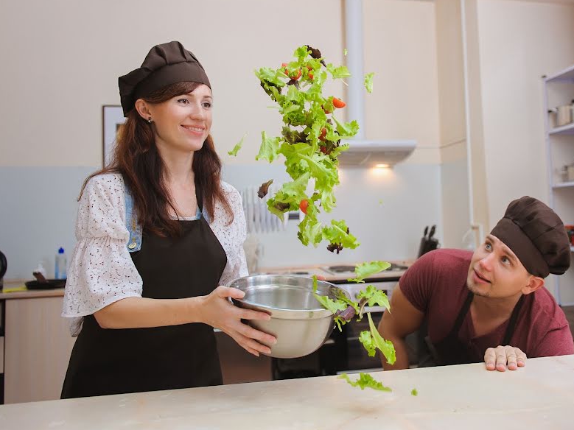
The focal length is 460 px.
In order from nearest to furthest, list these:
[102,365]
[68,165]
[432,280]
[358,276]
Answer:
1. [358,276]
2. [102,365]
3. [432,280]
4. [68,165]

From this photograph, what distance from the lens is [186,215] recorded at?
4.20 feet

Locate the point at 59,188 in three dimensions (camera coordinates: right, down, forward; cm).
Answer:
(-147, -17, 301)

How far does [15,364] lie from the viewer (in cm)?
245

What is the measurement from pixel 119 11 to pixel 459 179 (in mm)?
2570

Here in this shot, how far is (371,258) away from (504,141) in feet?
3.88

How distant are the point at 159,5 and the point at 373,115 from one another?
1666 millimetres

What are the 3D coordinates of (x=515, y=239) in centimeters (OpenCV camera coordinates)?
(66, 7, 133)

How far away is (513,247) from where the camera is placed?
4.36 ft

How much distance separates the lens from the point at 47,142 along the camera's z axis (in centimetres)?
300

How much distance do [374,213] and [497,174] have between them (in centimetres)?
87

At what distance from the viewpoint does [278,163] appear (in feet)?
10.8

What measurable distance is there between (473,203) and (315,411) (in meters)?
2.61

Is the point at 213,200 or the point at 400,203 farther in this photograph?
the point at 400,203

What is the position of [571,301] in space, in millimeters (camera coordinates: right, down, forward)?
(1831, 557, 2962)

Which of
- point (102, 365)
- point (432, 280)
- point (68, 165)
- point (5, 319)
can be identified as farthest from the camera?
point (68, 165)

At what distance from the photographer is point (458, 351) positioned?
1.47 meters

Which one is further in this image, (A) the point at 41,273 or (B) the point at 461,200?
(B) the point at 461,200

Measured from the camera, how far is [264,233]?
3248mm

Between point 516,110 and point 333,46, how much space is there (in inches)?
52.6

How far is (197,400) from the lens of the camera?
0.86m

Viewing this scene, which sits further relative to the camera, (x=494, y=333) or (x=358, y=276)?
(x=494, y=333)

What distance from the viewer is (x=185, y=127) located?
1.21 meters
